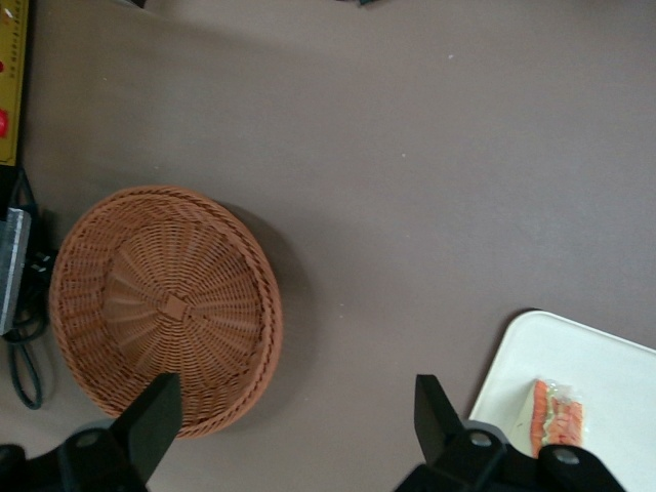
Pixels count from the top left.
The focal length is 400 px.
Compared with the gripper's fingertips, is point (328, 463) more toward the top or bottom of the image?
bottom
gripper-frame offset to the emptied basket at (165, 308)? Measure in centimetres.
left by 18.9 centimetres, down by 7.0 centimetres and forward by 31.6 centimetres
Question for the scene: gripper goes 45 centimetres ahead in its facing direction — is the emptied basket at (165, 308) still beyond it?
no
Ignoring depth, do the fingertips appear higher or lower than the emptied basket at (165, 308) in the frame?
lower
